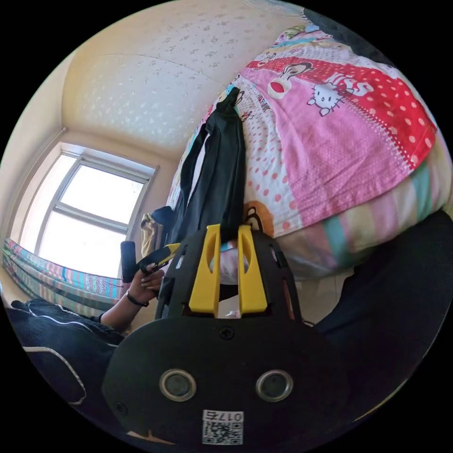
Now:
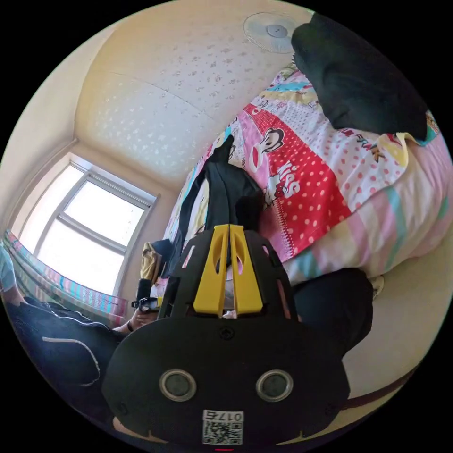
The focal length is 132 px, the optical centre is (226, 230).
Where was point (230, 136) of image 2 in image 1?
[234, 88]
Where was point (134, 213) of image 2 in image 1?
[134, 188]
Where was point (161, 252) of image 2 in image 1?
[162, 222]
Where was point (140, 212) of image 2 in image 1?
[140, 187]
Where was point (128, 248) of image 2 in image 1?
[130, 225]
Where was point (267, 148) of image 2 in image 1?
[293, 74]
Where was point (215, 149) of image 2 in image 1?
[218, 104]
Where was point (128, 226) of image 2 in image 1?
[128, 203]
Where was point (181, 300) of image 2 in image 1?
on the gripper
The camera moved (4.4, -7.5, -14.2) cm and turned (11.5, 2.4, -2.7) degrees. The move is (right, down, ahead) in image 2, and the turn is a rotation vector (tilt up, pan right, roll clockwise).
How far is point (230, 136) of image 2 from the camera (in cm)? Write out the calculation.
Match in image 1: (234, 88)
Lens distortion: too large to triangulate
Depth ≈ 91.8 cm
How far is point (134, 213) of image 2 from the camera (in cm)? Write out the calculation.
Match in image 1: (134, 188)
Lens distortion: too large to triangulate
Depth ≈ 179.8 cm
